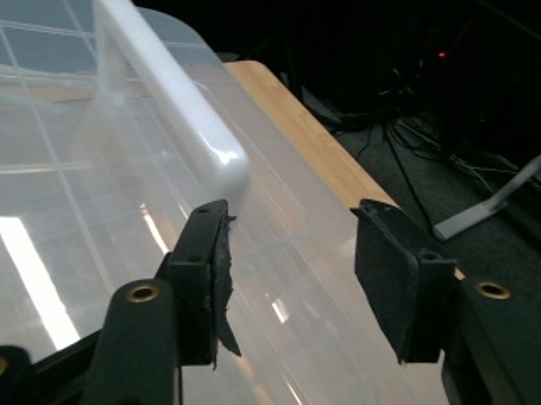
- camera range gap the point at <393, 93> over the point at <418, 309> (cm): 166
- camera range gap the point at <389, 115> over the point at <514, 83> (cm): 34
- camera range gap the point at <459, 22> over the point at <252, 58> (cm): 23
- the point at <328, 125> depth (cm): 167
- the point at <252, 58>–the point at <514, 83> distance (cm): 104
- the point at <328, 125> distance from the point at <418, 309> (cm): 165
